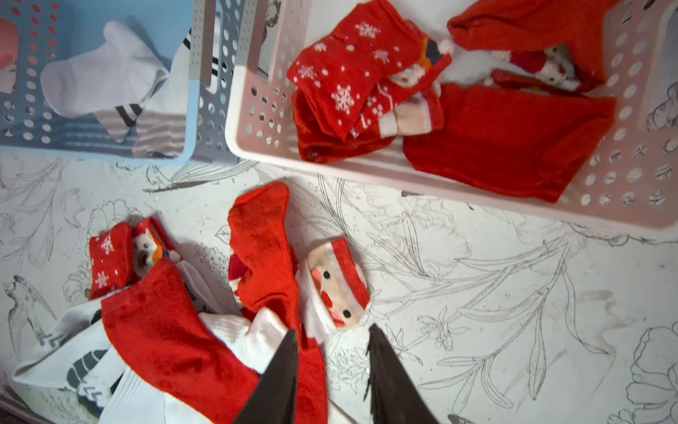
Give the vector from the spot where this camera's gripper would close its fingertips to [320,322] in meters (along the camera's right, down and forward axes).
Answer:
(-0.012, 0.049, 0.128)

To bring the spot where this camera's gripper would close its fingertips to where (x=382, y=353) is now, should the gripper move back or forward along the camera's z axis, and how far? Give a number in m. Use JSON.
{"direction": "back", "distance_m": 0.017}

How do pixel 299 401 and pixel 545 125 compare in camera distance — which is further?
pixel 299 401

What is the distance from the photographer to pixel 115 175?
31.6 centimetres

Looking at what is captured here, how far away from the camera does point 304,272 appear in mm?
242

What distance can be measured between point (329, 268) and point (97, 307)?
0.904 feet

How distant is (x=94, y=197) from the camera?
32.3 cm

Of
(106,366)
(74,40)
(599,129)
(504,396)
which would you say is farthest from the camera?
(74,40)

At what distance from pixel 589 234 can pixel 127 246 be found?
0.475 m

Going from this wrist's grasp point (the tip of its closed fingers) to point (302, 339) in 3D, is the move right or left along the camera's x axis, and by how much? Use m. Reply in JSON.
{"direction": "left", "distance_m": 0.029}

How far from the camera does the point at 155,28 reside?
0.298 meters

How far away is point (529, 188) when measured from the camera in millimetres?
195

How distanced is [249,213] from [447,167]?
0.202 meters

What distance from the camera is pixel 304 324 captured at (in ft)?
0.742

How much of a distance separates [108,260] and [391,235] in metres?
0.331

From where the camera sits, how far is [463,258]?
0.228 m

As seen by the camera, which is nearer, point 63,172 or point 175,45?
point 175,45

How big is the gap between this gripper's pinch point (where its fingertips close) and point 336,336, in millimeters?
176

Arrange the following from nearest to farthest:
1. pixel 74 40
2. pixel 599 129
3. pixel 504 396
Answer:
pixel 599 129
pixel 504 396
pixel 74 40

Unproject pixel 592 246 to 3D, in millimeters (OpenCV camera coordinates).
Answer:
(227, 32, 207)

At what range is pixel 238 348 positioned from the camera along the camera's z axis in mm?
234

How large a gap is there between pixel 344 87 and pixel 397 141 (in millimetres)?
74

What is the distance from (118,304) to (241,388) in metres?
0.152

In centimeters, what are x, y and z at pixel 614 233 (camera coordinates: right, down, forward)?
(24.2, 2.1, 20.4)

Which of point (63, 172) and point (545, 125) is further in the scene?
point (63, 172)

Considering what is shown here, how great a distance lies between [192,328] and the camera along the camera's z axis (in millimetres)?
237

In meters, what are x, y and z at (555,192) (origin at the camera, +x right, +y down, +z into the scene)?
(0.186, -0.011, 0.198)
